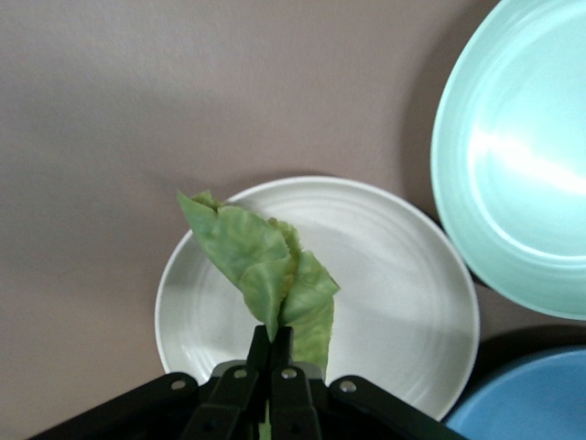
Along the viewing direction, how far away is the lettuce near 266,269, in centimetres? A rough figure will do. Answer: 15 cm, roughly.
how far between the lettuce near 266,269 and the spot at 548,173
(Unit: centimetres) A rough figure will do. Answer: Around 17 cm, point to point.
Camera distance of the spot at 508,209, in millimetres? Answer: It's 205 mm away.
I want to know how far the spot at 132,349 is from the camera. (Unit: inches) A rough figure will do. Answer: It's about 10 in away.
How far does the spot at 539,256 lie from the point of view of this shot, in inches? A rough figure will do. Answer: Maybe 8 in.
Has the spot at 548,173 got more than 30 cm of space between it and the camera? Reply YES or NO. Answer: NO.
